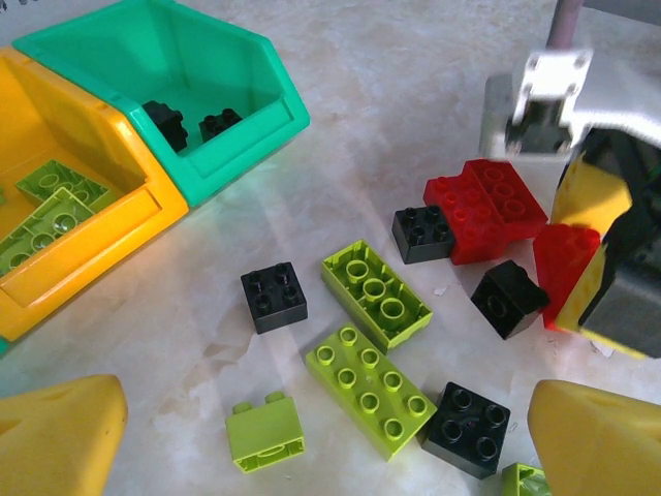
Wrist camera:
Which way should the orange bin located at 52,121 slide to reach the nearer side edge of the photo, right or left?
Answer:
left
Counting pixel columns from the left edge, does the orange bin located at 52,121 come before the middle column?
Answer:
yes
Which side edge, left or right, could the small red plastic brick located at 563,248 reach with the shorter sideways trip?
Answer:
right
